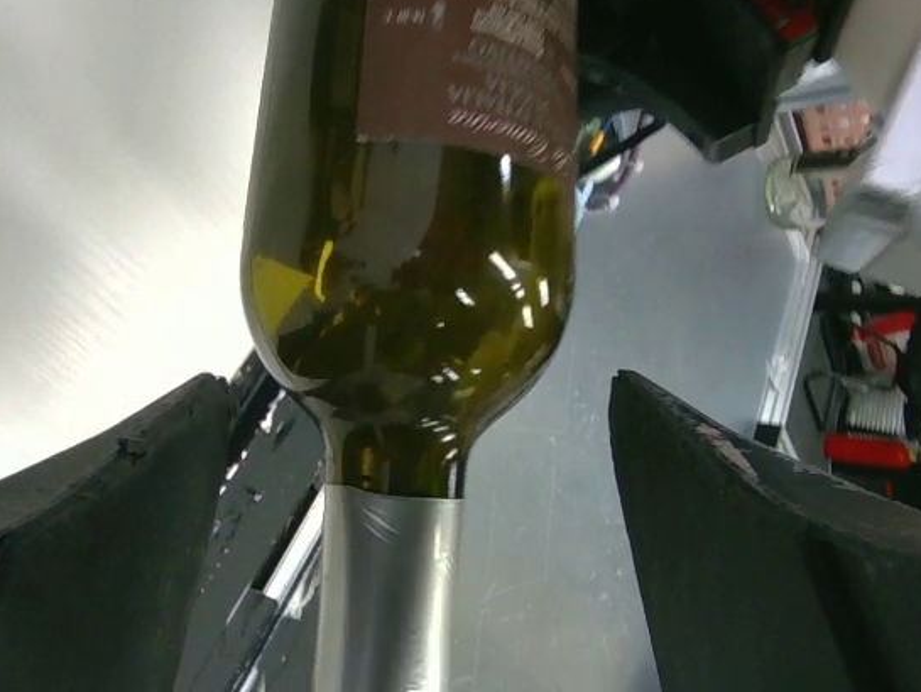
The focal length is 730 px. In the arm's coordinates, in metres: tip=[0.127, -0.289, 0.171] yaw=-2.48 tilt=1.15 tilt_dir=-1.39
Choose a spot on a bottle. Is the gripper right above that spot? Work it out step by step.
Bottle: at (406, 259)
Going straight down, the gripper lands at: (416, 379)
Error right in the picture ~ -0.016 m
Error up in the picture ~ 0.022 m
Picture right, in the arm's axes = (cos(yaw), sin(yaw)) = (cos(-2.48), sin(-2.48)) = (-0.789, -0.614)
Picture up, in the arm's axes = (-sin(yaw), cos(yaw)) = (0.614, -0.789)
Move = error right * picture right + error up * picture up = -0.016 * (-0.789, -0.614) + 0.022 * (0.614, -0.789) = (0.026, -0.008) m
Target = tip + move = (0.127, -0.289) + (0.026, -0.008) = (0.153, -0.297) m
Distance to move = sqrt(0.026**2 + (-0.008)**2) = 0.027 m
Lined up (within 0.02 m)? 0.027 >= 0.02, so no
